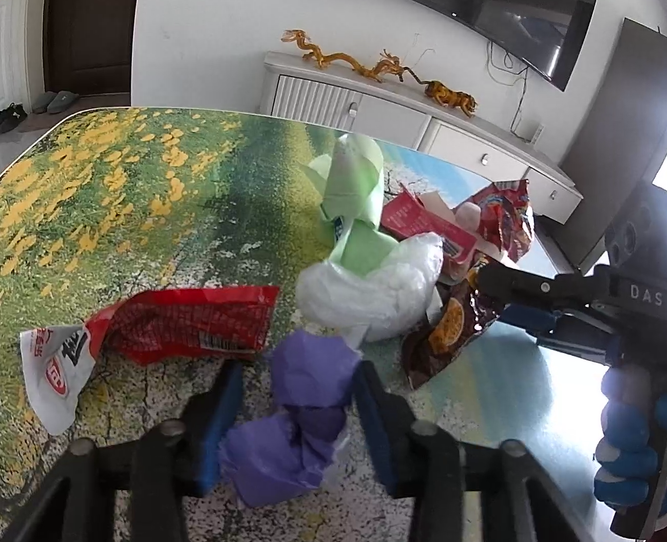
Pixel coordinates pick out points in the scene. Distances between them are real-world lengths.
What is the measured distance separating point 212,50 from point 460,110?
3.555 feet

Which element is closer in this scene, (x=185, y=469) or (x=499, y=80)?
(x=185, y=469)

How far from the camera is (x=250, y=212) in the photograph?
20.2cm

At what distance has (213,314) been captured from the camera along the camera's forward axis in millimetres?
107

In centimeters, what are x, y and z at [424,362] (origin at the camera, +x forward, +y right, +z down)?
(14.8, 4.6, 4.5)

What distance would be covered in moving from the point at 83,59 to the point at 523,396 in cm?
240.1

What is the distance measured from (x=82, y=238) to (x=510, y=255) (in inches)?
11.45

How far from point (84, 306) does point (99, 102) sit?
6.483ft

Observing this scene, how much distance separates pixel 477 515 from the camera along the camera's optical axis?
0.344 feet

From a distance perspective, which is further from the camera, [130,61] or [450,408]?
[130,61]

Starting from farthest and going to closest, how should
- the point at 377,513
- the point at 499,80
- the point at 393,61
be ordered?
the point at 499,80, the point at 393,61, the point at 377,513

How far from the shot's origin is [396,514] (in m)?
0.100

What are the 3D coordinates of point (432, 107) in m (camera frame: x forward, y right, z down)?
(1.038, 0.385, -0.616)

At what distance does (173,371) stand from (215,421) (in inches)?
2.04

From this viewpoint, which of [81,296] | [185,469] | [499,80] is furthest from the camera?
[499,80]

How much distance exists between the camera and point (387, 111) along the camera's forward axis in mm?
1032

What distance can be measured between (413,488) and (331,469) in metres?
0.057

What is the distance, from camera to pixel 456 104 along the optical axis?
3.842 feet

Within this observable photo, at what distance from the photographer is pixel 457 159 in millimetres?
1221

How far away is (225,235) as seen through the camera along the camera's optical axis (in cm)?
18.0

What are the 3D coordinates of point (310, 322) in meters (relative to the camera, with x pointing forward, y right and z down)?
(0.155, -0.011, 0.026)

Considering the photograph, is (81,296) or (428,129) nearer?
(81,296)

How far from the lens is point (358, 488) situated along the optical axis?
10.5cm
